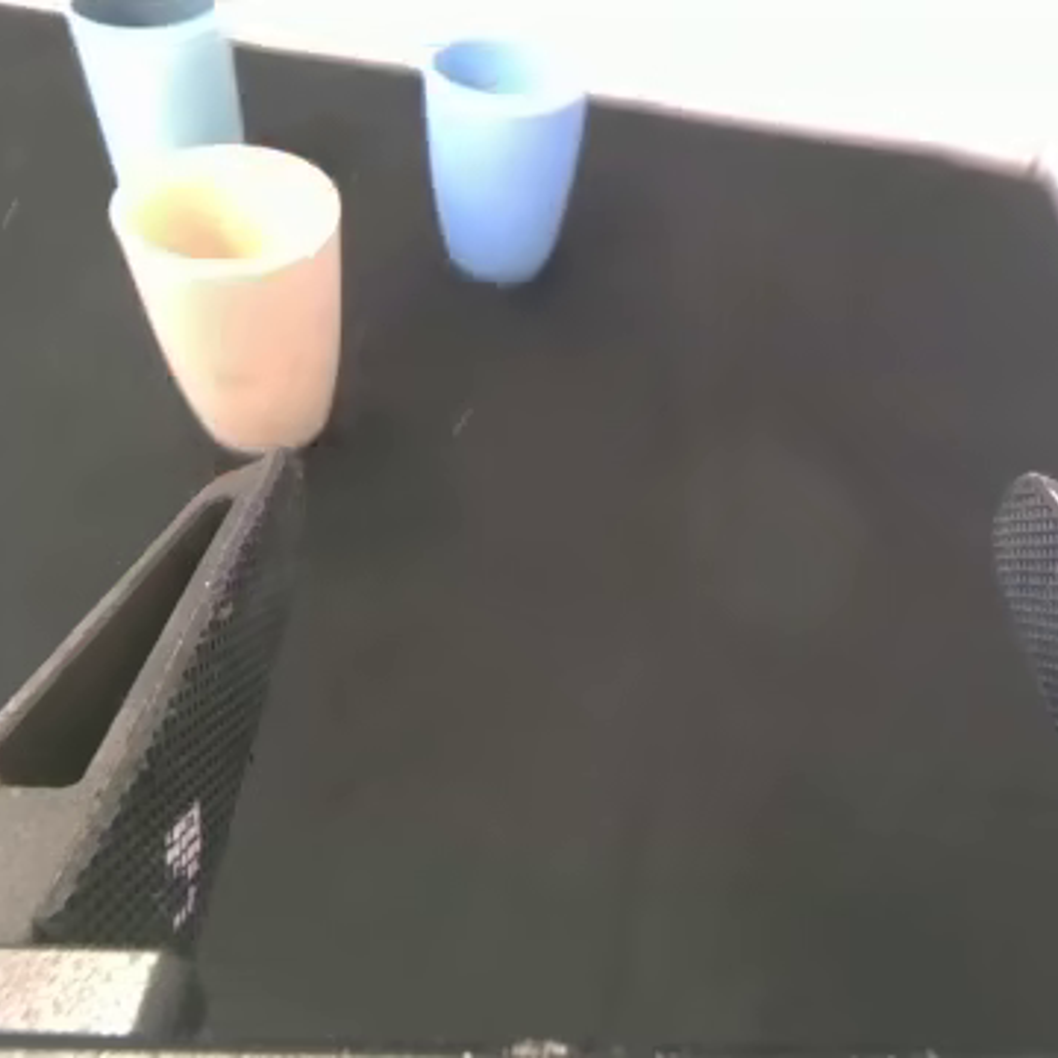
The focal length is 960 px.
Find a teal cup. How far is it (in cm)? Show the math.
Pixel: (157, 69)
Edges: (90, 90), (231, 48)
Apparent size = sqrt((231 - 90)^2 + (90 - 48)^2) = 147 px
True size: about 6.8 cm
Distance from the camera = focal length * true size / apparent size = 960 * 6.8 / 147 = 44.4 cm
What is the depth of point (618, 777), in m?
0.330
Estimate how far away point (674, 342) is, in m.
0.486
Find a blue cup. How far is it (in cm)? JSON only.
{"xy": [504, 154], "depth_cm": 43.1}
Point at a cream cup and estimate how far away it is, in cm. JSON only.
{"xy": [239, 289], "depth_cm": 33.0}
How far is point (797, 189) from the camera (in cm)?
60.2
